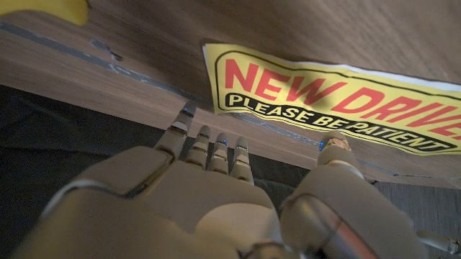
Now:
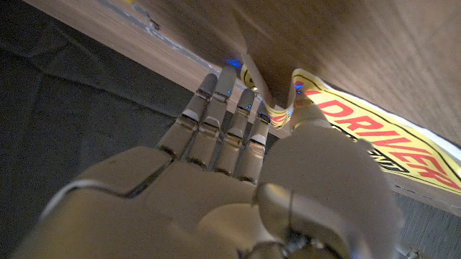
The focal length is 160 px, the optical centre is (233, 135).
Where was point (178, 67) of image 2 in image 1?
[152, 104]
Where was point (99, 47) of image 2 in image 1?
[69, 109]
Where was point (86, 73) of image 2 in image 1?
[54, 137]
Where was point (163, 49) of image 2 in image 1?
[132, 86]
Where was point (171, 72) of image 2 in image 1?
[147, 114]
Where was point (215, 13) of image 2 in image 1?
[169, 17]
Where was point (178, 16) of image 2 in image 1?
[137, 36]
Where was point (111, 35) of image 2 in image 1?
[79, 90]
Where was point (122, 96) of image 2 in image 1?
[98, 153]
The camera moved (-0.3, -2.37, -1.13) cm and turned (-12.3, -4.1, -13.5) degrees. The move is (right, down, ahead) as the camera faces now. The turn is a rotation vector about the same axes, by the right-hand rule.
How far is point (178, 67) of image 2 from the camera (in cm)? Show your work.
Same point in image 1: (152, 104)
Lens distortion: small, but non-square pixels can throw off triangulation
Depth ≈ 24.4 cm
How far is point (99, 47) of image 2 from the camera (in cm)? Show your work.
Same point in image 1: (69, 109)
Lens distortion: small, but non-square pixels can throw off triangulation
Depth ≈ 35.0 cm
